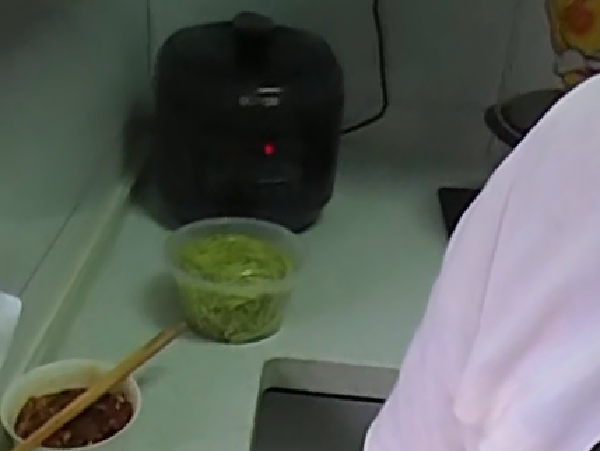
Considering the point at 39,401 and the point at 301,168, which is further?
the point at 301,168

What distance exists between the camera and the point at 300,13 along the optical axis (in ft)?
4.089

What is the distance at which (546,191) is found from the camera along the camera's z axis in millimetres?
253

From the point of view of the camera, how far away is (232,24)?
120.8 centimetres

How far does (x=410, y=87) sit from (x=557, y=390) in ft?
3.803

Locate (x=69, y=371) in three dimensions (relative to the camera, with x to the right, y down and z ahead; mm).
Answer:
(-226, 143, 778)

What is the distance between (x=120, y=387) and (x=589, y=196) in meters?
0.614

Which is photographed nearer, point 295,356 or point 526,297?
point 526,297

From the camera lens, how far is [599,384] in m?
0.222

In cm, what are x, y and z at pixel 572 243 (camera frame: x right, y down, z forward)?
(7.8, 0.5, 24.1)

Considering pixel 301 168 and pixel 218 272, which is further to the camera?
pixel 301 168

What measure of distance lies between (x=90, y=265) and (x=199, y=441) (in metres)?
0.339

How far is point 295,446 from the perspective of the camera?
101.9 cm

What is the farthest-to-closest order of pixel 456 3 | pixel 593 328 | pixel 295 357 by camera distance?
pixel 456 3, pixel 295 357, pixel 593 328

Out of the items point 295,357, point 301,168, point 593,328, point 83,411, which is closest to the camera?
point 593,328

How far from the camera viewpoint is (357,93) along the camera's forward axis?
1313 mm

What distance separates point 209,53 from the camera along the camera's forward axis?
46.00 inches

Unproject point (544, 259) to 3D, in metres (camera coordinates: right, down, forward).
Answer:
(0.072, 0.010, 0.247)

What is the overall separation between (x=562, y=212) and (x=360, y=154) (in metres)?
1.109

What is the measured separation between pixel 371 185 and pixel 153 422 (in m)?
0.647

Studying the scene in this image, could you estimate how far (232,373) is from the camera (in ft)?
3.001

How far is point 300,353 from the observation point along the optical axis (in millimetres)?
952

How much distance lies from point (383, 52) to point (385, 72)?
31 mm
